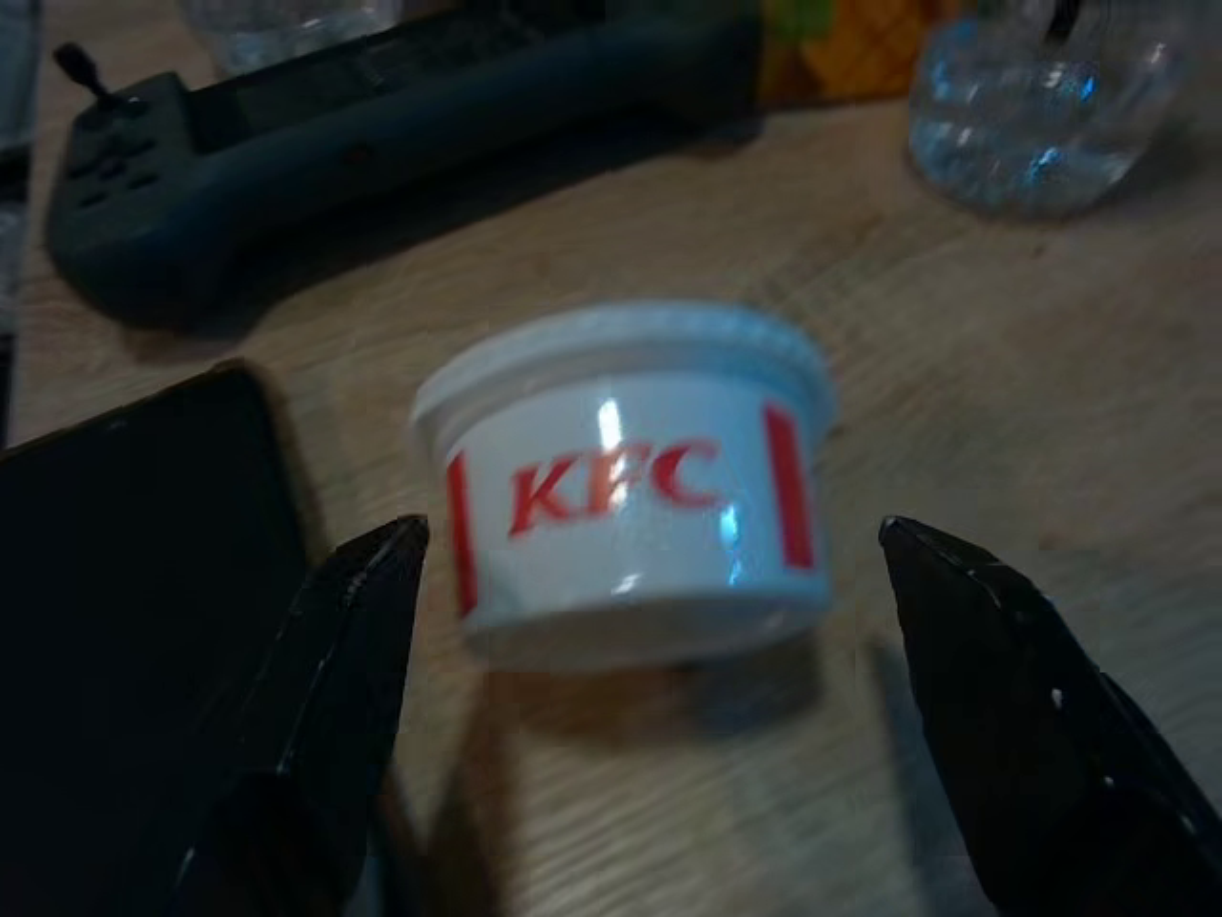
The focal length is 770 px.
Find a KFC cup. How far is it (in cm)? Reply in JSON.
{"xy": [625, 447], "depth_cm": 9.9}
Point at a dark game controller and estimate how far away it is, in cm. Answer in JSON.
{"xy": [180, 180], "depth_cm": 18.1}
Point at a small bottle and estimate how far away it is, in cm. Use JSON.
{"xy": [1041, 96], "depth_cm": 18.7}
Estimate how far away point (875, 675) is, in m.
0.14
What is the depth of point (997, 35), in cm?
18.3
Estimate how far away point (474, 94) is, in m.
0.20
